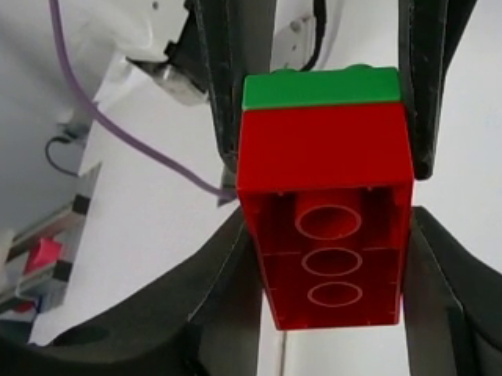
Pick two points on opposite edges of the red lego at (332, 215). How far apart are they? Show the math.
True size ≈ 3.1 cm
Edge pixels: (246, 220), (409, 212)
Apparent size = √((409 - 246)² + (220 - 212)²) = 163 px
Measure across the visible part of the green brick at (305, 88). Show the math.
True size ≈ 3.1 cm
Edge pixels: (244, 92), (399, 82)
Apparent size = √((399 - 244)² + (92 - 82)²) = 155 px
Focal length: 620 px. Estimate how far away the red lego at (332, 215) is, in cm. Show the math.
Distance from the camera = focal length × true size / apparent size = 620 × 3.1 / 163 = 11.8 cm
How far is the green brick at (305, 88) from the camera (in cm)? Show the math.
Distance from the camera = focal length × true size / apparent size = 620 × 3.1 / 155 = 12.4 cm
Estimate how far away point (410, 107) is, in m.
0.126
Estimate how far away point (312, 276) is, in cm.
13.6
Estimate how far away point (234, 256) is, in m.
0.108
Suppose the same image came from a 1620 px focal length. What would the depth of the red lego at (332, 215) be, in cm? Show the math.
Distance from the camera = focal length × true size / apparent size = 1620 × 3.1 / 163 = 30.8 cm
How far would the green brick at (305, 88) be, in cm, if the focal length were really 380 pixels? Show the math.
Distance from the camera = focal length × true size / apparent size = 380 × 3.1 / 155 = 7.6 cm
